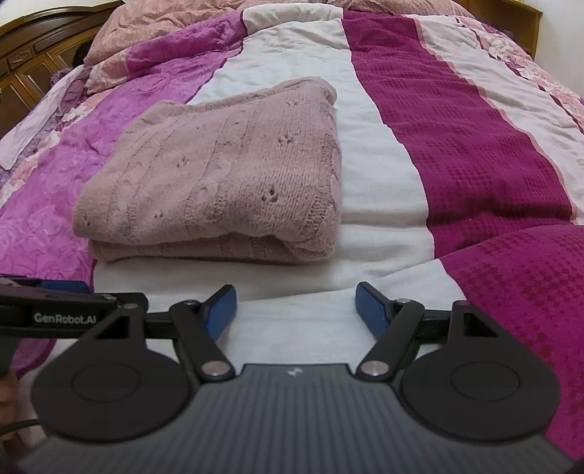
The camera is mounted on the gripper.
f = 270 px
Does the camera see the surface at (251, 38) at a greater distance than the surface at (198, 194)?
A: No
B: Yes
B: Yes

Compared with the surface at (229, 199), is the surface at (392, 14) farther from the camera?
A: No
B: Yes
B: Yes

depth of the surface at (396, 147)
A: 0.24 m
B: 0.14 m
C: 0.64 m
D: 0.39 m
A: 0.24 m

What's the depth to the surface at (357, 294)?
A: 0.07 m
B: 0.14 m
B: 0.14 m

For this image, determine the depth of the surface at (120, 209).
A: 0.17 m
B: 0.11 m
A: 0.17 m

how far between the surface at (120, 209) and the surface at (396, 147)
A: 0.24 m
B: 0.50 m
A: 0.24 m

